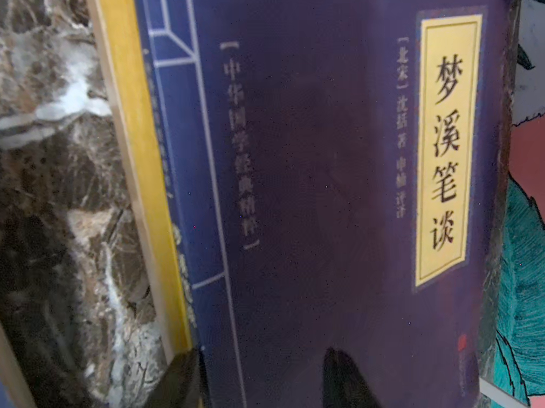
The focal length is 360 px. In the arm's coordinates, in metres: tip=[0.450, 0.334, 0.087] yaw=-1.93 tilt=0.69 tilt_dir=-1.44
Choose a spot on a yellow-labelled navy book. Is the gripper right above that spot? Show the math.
Yellow-labelled navy book: at (323, 26)
Where the gripper would land: (241, 359)
Gap right in the image: about 0.026 m
Gap up in the image: about 0.085 m
Image right, in the arm's axes = (cos(yaw), sin(yaw)) = (cos(-1.93), sin(-1.93)) = (-0.352, -0.936)
Image up, in the arm's axes = (-sin(yaw), cos(yaw)) = (0.936, -0.352)
Move = gap right * image right + gap up * image up = 0.026 * (-0.352, -0.936) + 0.085 * (0.936, -0.352) = (0.070, -0.054) m
New position = tip + move = (0.450, 0.334) + (0.070, -0.054) = (0.520, 0.280) m
Length of the move = sqrt(0.070^2 + (-0.054)^2) = 0.088 m
Lined up (within 0.02 m)? 0.088 >= 0.02, so no
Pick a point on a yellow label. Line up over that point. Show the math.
Yellow label: at (449, 40)
Where the gripper would land: (241, 359)
Gap right in the image: about 0.083 m
Gap up in the image: about 0.086 m
Image right, in the arm's axes = (cos(yaw), sin(yaw)) = (cos(-1.93), sin(-1.93)) = (-0.352, -0.936)
Image up, in the arm's axes = (-sin(yaw), cos(yaw)) = (0.936, -0.352)
Move = gap right * image right + gap up * image up = 0.083 * (-0.352, -0.936) + 0.086 * (0.936, -0.352) = (0.051, -0.108) m
New position = tip + move = (0.450, 0.334) + (0.051, -0.108) = (0.501, 0.226) m
Length of the move = sqrt(0.051^2 + (-0.108)^2) = 0.119 m
Lined up before moving (within 0.02 m)? 0.119 >= 0.02, so no
